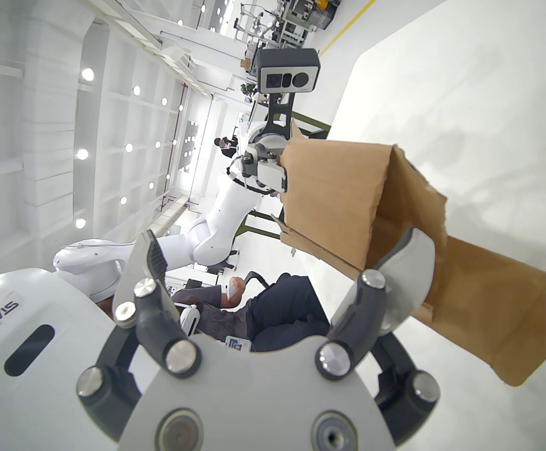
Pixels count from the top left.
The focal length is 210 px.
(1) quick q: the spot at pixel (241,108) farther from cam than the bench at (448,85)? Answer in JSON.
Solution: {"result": true}
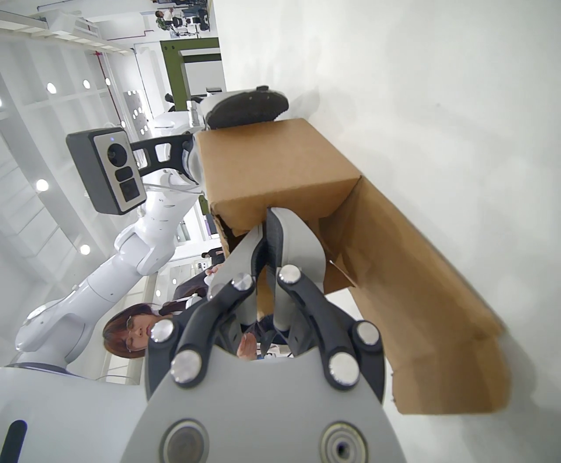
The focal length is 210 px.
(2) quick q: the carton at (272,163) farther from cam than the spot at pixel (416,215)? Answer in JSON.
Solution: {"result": true}
